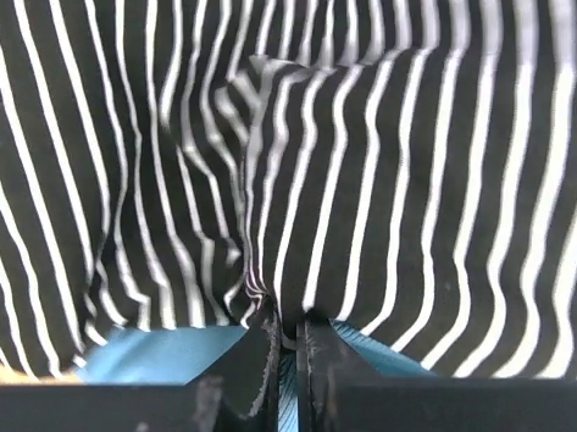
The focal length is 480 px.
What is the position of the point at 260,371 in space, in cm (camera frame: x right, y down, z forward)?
(-0.5, 2.8, 8.6)

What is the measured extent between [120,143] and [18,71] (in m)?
0.033

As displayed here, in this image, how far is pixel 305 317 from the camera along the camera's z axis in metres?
0.125

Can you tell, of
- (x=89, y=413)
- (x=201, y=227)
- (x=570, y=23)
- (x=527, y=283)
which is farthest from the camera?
(x=201, y=227)

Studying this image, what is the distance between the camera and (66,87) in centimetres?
14.5

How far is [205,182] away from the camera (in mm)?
162

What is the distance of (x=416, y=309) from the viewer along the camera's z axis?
145mm

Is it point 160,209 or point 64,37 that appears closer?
point 64,37

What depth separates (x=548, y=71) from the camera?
127 mm

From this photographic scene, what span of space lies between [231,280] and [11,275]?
0.072 metres

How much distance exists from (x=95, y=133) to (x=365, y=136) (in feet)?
0.269

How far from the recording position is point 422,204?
0.139m

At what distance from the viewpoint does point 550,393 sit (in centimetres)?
3.2

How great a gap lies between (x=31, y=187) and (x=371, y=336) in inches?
4.50

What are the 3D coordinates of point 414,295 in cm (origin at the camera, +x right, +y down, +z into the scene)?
(3.8, 2.4, 14.4)

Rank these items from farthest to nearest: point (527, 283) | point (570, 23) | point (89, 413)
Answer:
point (527, 283) > point (570, 23) > point (89, 413)

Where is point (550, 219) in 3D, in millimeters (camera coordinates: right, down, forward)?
(77, 1, 137)

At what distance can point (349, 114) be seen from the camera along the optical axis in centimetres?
13.6

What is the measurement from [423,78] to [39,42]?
4.30 inches

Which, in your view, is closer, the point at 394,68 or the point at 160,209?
the point at 394,68

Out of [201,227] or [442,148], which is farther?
[201,227]

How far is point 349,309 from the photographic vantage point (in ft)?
0.464
